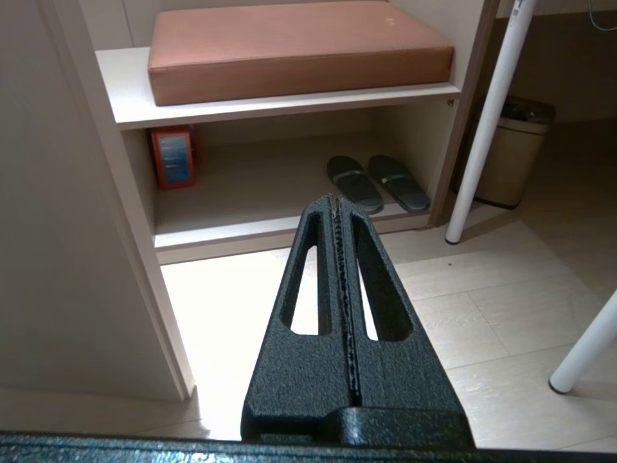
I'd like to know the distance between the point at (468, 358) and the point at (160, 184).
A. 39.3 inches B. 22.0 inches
A. 39.3 inches
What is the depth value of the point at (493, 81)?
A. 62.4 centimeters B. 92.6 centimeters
B. 92.6 centimeters
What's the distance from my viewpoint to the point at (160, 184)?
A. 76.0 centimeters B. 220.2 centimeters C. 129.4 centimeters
C. 129.4 centimeters
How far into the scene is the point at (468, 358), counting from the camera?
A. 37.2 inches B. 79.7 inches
A. 37.2 inches
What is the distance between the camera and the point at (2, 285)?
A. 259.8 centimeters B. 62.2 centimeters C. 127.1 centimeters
B. 62.2 centimeters
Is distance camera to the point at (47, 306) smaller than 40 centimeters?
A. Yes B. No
B. No
